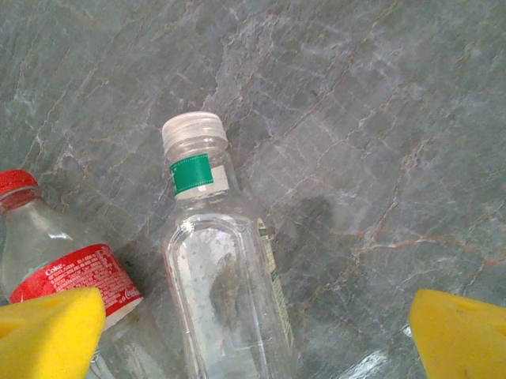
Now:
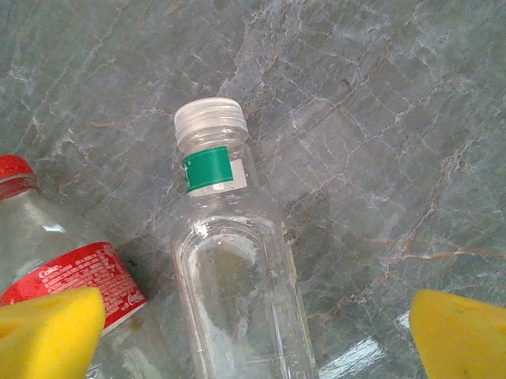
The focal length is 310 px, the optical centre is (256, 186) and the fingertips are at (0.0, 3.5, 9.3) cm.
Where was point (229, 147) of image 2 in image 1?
[210, 154]
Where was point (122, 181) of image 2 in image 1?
[118, 190]
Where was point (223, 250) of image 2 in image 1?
[206, 244]
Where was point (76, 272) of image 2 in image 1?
[78, 269]
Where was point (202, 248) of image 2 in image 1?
[187, 243]
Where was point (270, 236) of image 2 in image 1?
[247, 231]
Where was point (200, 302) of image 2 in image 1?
[188, 292]
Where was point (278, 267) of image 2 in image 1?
[254, 257]
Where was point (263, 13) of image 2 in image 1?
[239, 36]
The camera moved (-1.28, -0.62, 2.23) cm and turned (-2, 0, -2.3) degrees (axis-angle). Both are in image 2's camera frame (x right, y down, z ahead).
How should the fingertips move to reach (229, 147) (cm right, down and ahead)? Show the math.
In image 1: (210, 154)
Lens distortion: small
Without the rotation = (210, 154) rotated by (2, 0, 2.3) degrees = (211, 141)
Shift in x = 211 - 229 = -18 px
Pixels from centre = 211 - 256 = -45 px
Depth = (focal length * move right - pixels from centre * move ahead) / shift = (310 * (-1.28) - (-45) * 2.23) / (-18) = (-396.8 - (-100.35)) / (-18) = -296.45 / (-18) = 16.5 cm
Right of the camera = (x - centre x) * depth / focal length = (229 - 256) * 16.5 / 310 = -1.4 cm
Down from the camera = (y - centre y) * depth / focal length = (147 - 186) * 16.5 / 310 = -2.1 cm
From the fingertips = (right, down, depth) - fingertips = (-1.4, -2.1, 16.5) - (0.0, 3.5, 9.3) = (-1.4, -5.6, 7.2) cm
Between the fingers? no
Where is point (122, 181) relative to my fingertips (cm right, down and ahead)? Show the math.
In image 1: (118, 190)
Lens distortion: small
Without the rotation = (118, 190) rotated by (2, 0, 2.3) degrees = (118, 174)
Shift in y = 174 - 181 = -7 px, too small to triangulate
Depth by eye ≈ 21.7 cm
Right of the camera = (x - centre x) * depth / focal length = (122 - 256) * 21.7 / 310 = -9.4 cm
Down from the camera = (y - centre y) * depth / focal length = (181 - 186) * 21.7 / 310 = -0.3 cm
From the fingertips = (right, down, depth) - fingertips = (-9.4, -0.3, 21.7) - (0.0, 3.5, 9.3) = (-9.4, -3.8, 12.4) cm
Between the fingers? no
